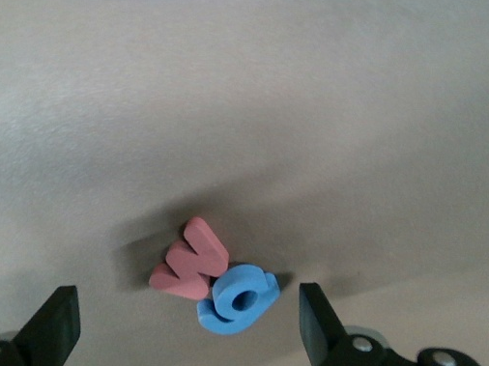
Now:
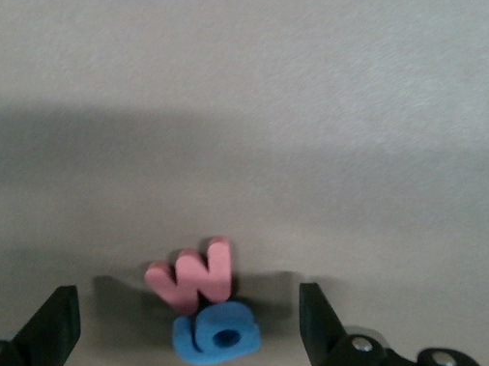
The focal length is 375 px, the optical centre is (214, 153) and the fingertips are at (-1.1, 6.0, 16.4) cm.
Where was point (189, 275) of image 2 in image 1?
[184, 264]
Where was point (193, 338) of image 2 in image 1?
[215, 312]
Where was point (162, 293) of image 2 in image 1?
[171, 290]
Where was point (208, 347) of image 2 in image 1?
[230, 314]
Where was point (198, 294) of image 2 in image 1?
[201, 275]
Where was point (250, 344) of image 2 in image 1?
[269, 297]
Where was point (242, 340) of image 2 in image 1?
[259, 297]
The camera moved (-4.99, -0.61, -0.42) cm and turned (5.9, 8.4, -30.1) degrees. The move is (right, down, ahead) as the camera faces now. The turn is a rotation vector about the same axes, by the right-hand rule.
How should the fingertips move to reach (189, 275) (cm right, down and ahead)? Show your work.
Match in image 1: (184, 264)
Lens distortion: small
Corrected for the turn = (184, 264) rotated by (-5.9, -8.4, 30.1) degrees = (62, 263)
Parallax in x = 62 - 189 = -127 px
Pixels from centre = 62 - 214 = -152 px
Depth = (focal length × move right - pixels from centre × move ahead) / parallax = (375 × (-4.99) - (-152) × (-0.42)) / (-127) = (-1871.25 - 63.84) / (-127) = -1935.09 / (-127) = 15.2 cm
Right of the camera = (x - centre x) × depth / focal length = (189 - 214) × 15.2 / 375 = -1.0 cm
Down from the camera = (y - centre y) × depth / focal length = (275 - 153) × 15.2 / 375 = 4.9 cm
From the fingertips = (right, down, depth) - fingertips = (-1.0, 4.9, 15.2) - (-1.1, 6.0, 16.4) = (0.1, -1.1, -1.2) cm
Would the fingertips close on that exact spot? maybe
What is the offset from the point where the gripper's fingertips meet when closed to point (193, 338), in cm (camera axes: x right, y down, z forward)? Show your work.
Match in image 1: (215, 312)
Lens distortion: small
Corrected for the turn = (215, 312) rotated by (-5.9, -8.4, 30.1) degrees = (64, 325)
Parallax in x = 64 - 193 = -129 px
Pixels from centre = 64 - 214 = -150 px
Depth = (focal length × move right - pixels from centre × move ahead) / parallax = (375 × (-4.99) - (-150) × (-0.42)) / (-129) = (-1871.25 - 63) / (-129) = -1934.25 / (-129) = 15.0 cm
Right of the camera = (x - centre x) × depth / focal length = (193 - 214) × 15.0 / 375 = -0.8 cm
Down from the camera = (y - centre y) × depth / focal length = (338 - 153) × 15.0 / 375 = 7.4 cm
From the fingertips = (right, down, depth) - fingertips = (-0.8, 7.4, 15.0) - (-1.1, 6.0, 16.4) = (0.3, 1.4, -1.4) cm
Would the fingertips close on that exact spot? maybe
